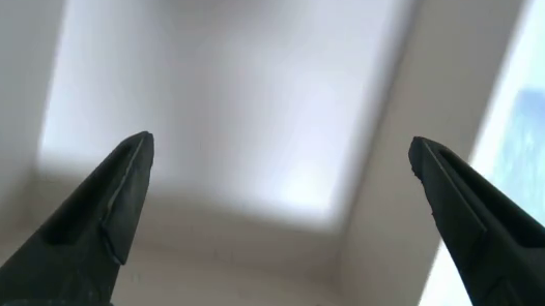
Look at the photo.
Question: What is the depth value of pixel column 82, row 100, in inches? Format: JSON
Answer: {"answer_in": 11.9}

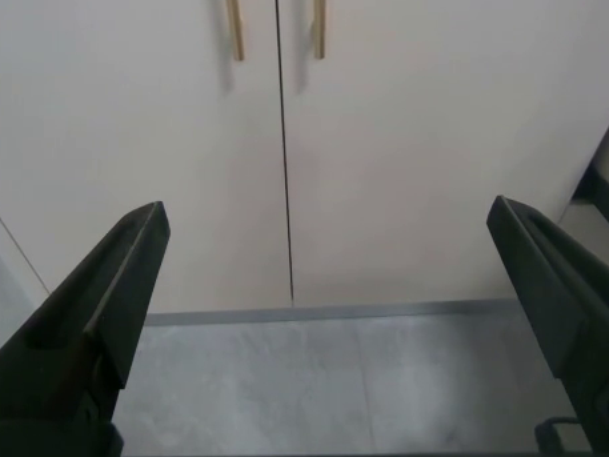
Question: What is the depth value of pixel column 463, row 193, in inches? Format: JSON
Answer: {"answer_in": 23.5}

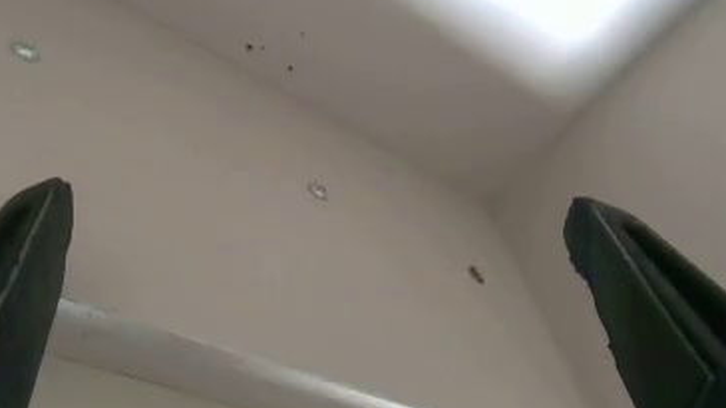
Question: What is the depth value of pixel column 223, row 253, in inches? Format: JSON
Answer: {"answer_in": 6.4}

